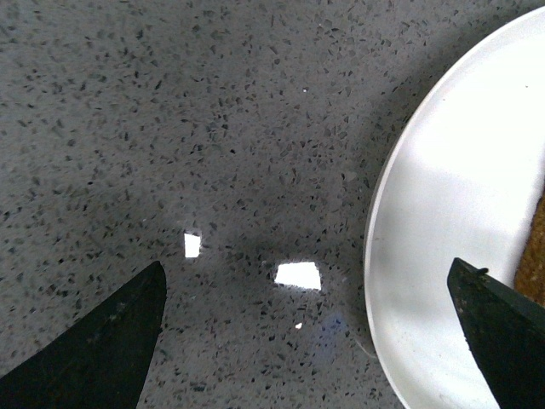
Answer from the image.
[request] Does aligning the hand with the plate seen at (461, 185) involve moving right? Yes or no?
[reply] Yes.
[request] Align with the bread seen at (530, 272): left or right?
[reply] Right, I think.
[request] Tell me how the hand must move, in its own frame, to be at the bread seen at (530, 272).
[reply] It's 93 mm right, 22 mm down and 25 mm forward.
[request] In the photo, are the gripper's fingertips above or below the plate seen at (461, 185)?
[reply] The gripper's fingertips appear below the plate seen at (461, 185) in the photo.
